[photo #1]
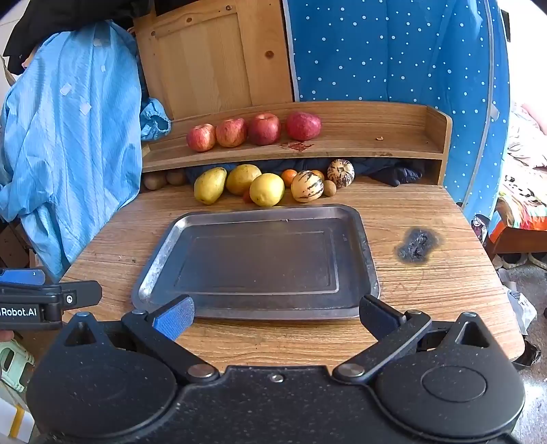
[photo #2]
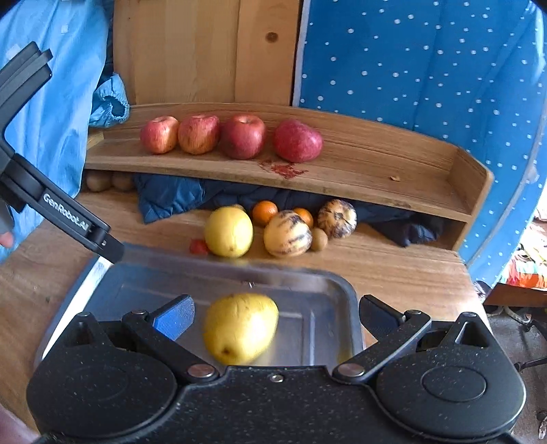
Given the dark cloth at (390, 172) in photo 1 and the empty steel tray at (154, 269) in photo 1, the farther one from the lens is the dark cloth.
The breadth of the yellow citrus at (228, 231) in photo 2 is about 6 centimetres.
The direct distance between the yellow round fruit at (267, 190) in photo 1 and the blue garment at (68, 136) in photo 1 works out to 42 centimetres.
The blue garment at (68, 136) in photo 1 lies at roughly 35 centimetres from the camera.
